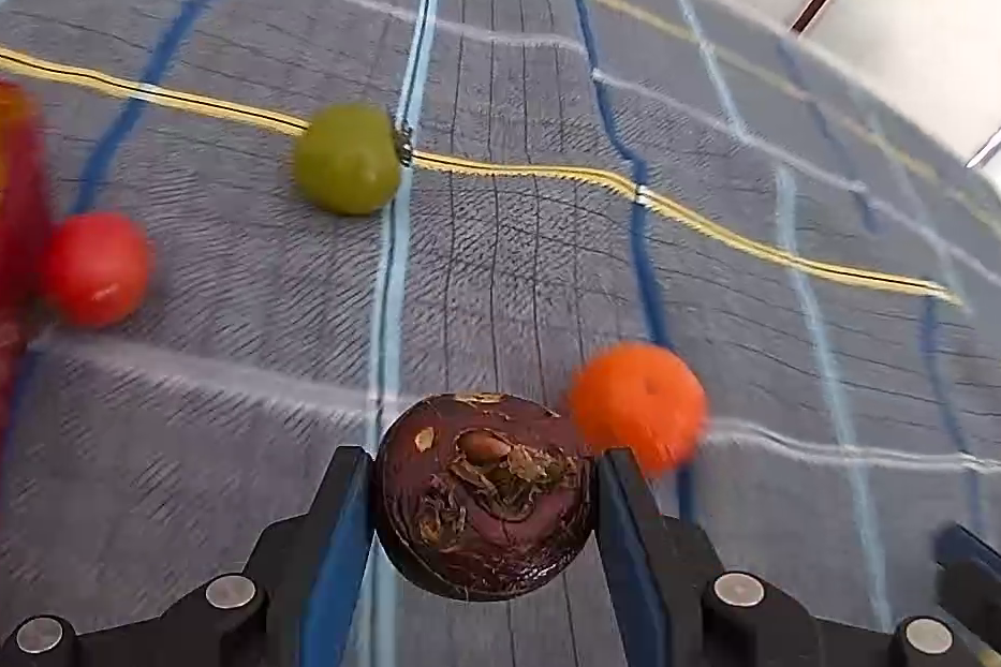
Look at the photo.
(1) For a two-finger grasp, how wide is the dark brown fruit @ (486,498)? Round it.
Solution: 4 cm
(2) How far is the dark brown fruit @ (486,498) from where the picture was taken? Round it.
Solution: 10 cm
